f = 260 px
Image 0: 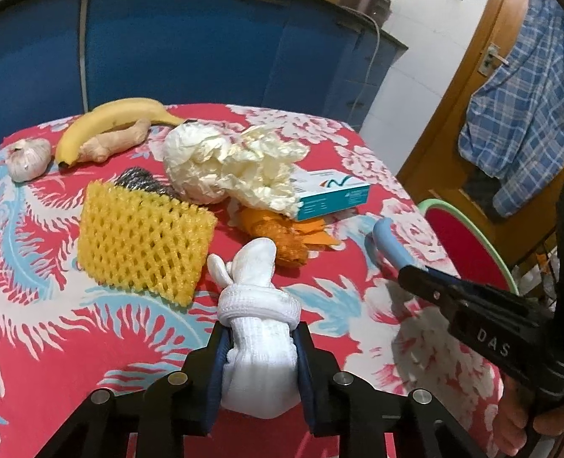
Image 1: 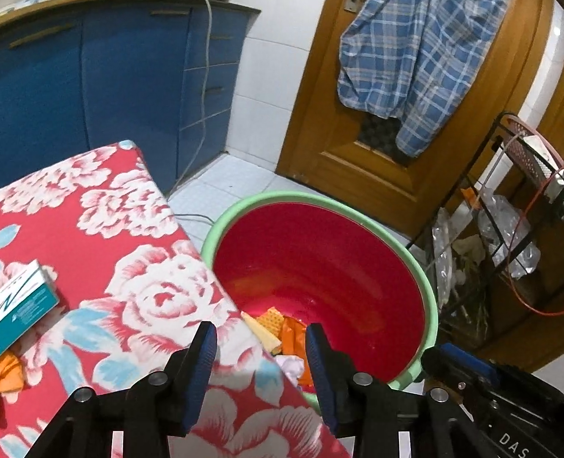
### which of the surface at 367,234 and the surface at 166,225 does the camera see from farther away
The surface at 367,234

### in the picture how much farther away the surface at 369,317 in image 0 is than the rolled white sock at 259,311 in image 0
7.6cm

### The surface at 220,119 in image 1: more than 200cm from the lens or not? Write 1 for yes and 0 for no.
0

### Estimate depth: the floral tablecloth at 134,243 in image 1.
18.8cm

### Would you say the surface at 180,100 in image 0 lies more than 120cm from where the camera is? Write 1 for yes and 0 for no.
0

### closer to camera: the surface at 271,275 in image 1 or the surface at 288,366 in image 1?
The surface at 288,366 in image 1

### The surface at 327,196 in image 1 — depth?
126.8cm

